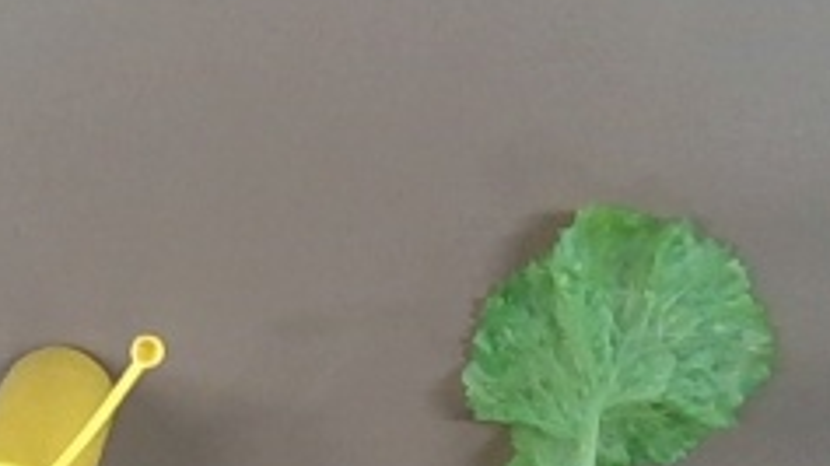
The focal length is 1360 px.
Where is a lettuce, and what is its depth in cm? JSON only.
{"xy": [614, 383], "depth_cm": 53.9}
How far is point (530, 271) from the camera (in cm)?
54.6
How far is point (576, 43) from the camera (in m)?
0.535
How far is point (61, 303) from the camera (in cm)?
55.4
